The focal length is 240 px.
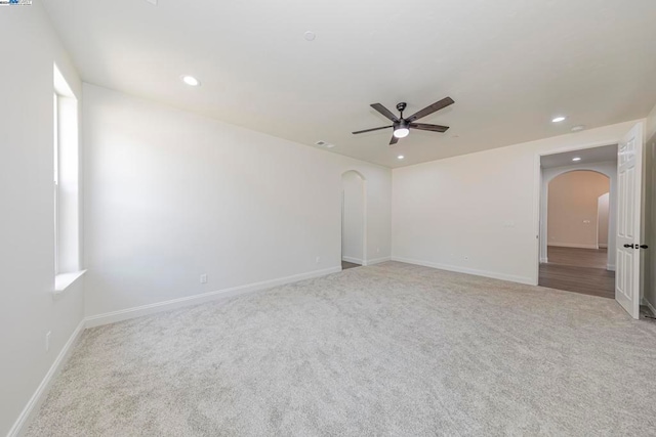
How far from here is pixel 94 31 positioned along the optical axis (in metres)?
1.87

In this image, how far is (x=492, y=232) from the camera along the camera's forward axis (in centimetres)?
498

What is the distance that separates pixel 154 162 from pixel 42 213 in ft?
5.03

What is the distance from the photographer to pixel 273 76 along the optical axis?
2.40 m

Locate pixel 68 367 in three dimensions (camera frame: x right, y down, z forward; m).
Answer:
(-2.17, 1.25, 1.97)

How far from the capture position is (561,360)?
82.6 inches

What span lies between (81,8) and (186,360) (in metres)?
2.82

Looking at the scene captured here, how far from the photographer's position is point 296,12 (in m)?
1.68

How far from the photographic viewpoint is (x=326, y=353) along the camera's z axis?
2211 millimetres

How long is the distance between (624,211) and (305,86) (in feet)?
15.1

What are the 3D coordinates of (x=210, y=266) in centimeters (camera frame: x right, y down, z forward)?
(-176, 72, 353)

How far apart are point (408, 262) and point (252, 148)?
4.84m

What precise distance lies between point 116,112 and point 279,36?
2.34 metres

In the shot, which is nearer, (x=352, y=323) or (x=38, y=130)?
(x=38, y=130)

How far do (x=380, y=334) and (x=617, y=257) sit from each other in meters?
3.93

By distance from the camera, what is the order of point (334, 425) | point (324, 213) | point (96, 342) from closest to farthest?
point (334, 425) < point (96, 342) < point (324, 213)

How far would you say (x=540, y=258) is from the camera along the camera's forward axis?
6.62 m

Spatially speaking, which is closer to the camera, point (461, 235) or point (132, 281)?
point (132, 281)

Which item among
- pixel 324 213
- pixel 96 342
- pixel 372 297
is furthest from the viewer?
pixel 324 213

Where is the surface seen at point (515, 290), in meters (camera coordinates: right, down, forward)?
(3.25, 1.25, 4.10)

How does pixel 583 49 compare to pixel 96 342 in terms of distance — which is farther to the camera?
pixel 96 342

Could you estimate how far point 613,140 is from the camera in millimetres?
3672

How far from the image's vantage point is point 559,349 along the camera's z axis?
2.27m
